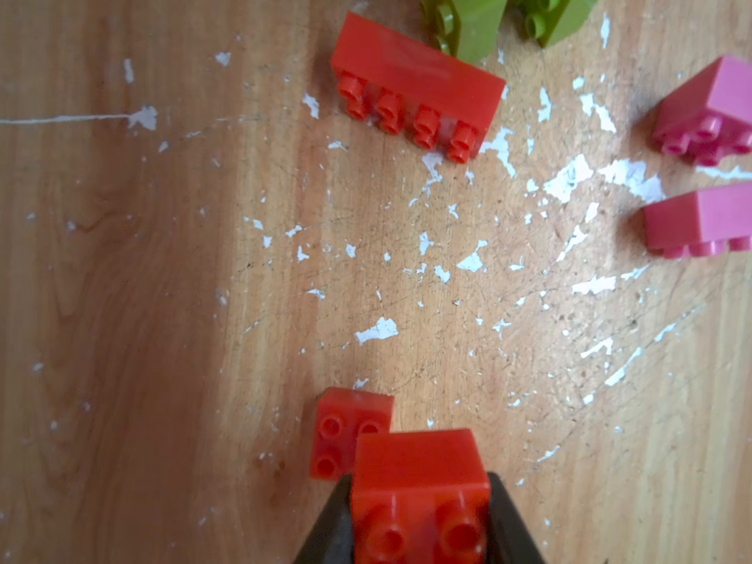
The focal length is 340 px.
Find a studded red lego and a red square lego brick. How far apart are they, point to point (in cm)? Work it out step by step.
Studded red lego: pixel (429, 94), depth ≈ 12.9 cm
Red square lego brick: pixel (419, 475), depth ≈ 7.8 cm
Offset in the image plane ≈ 10.9 cm
Depth offset = 12.9 - 7.8 = 5.1 cm
Straight-line distance = sqrt(offset in the image plane^2 + depth offset^2) = sqrt(10.9^2 + 5.1^2) = 12.0 cm
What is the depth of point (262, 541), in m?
0.165
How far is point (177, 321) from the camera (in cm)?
16.0
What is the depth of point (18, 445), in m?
0.161
